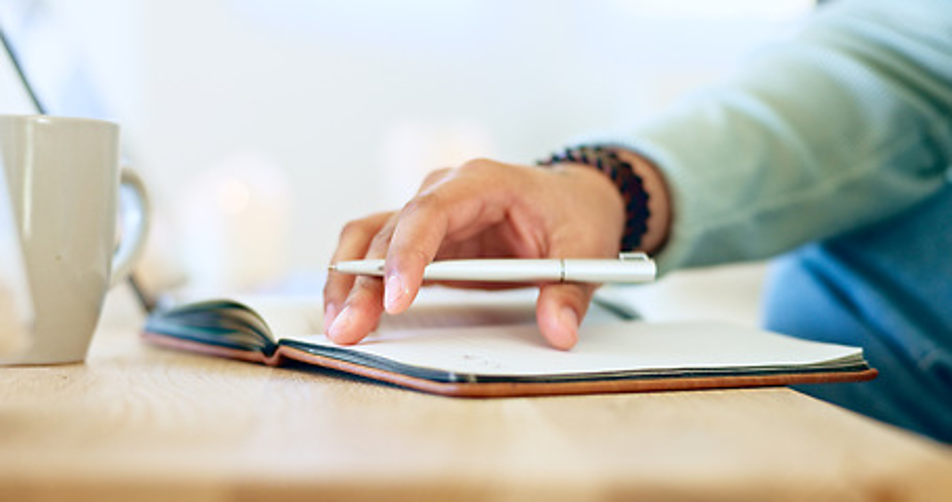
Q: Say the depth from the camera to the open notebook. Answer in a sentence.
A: From the viewpoint of this photo, the open notebook is 21.5 inches away.
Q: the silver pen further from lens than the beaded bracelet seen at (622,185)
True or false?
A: False.
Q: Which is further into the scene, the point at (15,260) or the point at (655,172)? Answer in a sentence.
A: Of the point at (15,260) and the point at (655,172), the more remote from the camera is the point at (655,172).
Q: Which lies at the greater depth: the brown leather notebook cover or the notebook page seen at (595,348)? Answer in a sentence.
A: Of the brown leather notebook cover and the notebook page seen at (595,348), the one farther from the camera is the notebook page.
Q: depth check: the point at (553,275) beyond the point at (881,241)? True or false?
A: False.
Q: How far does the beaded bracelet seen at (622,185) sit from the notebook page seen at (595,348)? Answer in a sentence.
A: Measured point to point, the notebook page seen at (595,348) and the beaded bracelet seen at (622,185) are 6.4 inches apart.
